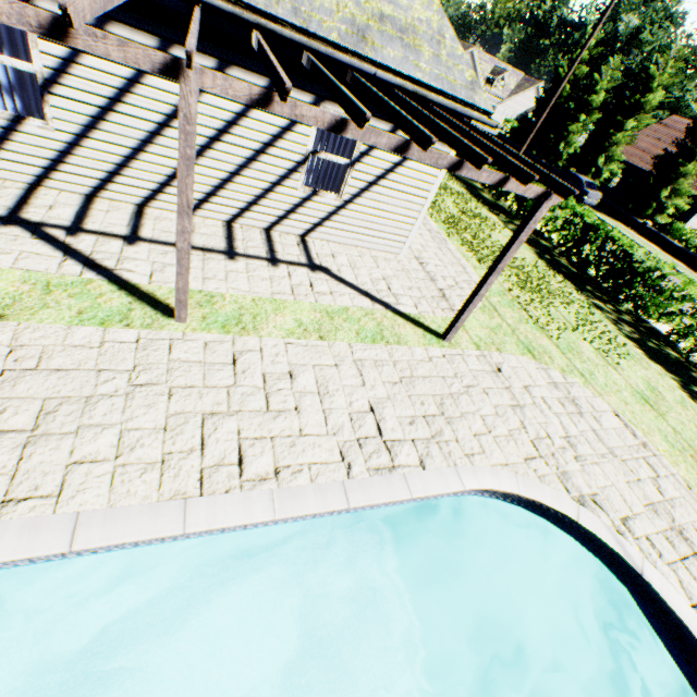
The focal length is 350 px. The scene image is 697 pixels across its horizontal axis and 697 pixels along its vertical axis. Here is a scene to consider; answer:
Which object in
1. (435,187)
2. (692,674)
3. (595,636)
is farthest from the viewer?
(435,187)

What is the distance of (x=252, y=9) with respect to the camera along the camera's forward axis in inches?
196

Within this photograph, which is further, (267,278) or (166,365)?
(267,278)

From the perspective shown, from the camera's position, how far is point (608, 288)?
1221 centimetres

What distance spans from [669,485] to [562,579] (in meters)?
2.70

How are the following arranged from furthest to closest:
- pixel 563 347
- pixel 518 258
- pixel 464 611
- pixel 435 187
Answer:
1. pixel 518 258
2. pixel 563 347
3. pixel 435 187
4. pixel 464 611

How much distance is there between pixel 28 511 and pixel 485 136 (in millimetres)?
8037

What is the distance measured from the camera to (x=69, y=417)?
3.58m

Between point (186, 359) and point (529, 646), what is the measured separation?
24.9 ft

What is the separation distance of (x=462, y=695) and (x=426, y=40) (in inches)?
434

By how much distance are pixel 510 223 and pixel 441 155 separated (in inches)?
516

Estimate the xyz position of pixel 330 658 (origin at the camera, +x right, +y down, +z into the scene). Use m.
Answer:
(-0.27, 4.59, 5.16)

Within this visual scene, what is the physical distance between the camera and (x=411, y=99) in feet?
21.5

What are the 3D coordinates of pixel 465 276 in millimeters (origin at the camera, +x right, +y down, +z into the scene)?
(3233, -2000, 9625)

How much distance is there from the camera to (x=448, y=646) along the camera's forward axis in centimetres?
589

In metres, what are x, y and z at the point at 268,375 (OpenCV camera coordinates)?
(-1.11, 0.37, 4.84)

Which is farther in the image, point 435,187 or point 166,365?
point 435,187

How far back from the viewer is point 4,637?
4.12 metres

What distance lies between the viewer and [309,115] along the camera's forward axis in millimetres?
3580

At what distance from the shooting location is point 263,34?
537 centimetres

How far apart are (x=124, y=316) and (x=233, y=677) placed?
504 centimetres

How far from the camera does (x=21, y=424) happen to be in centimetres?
339

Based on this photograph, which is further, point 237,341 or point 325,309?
point 325,309
